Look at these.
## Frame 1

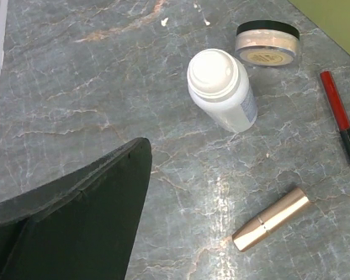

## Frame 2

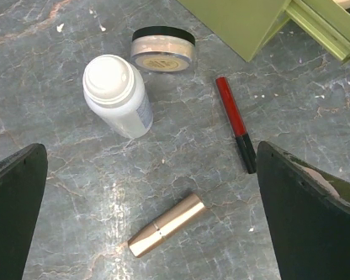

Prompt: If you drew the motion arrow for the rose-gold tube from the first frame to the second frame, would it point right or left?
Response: left

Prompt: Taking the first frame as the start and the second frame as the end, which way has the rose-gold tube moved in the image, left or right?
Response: left

